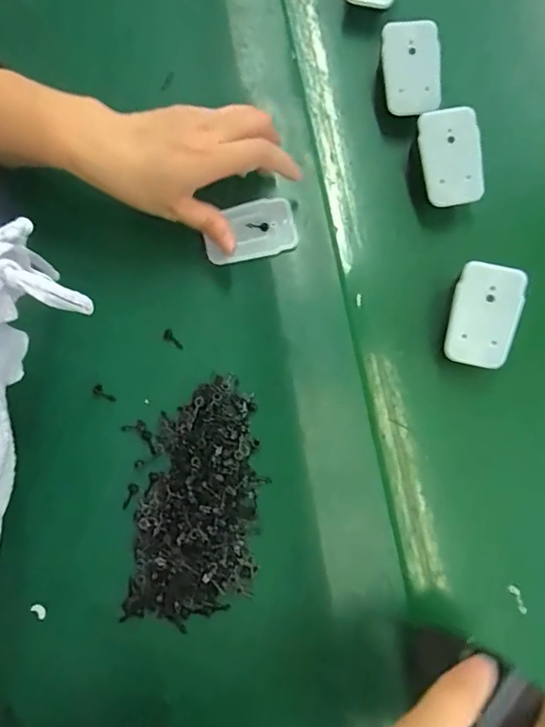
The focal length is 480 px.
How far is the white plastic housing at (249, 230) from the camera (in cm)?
36.5
